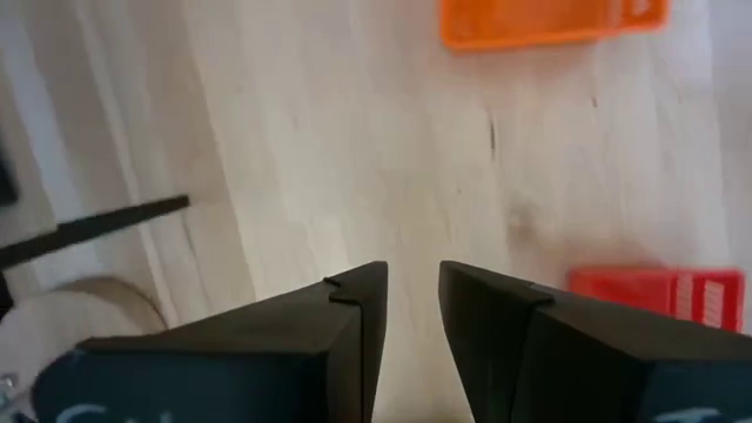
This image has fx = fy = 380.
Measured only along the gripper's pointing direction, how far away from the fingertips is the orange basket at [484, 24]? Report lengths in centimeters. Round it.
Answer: Around 26 cm to go.
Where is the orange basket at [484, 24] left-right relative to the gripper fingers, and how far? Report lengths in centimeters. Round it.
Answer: 8 cm right to line up with the orange basket at [484, 24].
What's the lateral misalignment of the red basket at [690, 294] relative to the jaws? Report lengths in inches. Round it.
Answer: For the red basket at [690, 294]: 10 in right.
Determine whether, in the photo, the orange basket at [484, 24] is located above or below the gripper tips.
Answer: In the photo, the orange basket at [484, 24] is above the gripper tips.
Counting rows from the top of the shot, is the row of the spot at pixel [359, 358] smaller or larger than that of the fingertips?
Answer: The row number is larger for the spot at pixel [359, 358].
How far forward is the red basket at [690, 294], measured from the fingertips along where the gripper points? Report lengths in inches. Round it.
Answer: 7 in ahead.
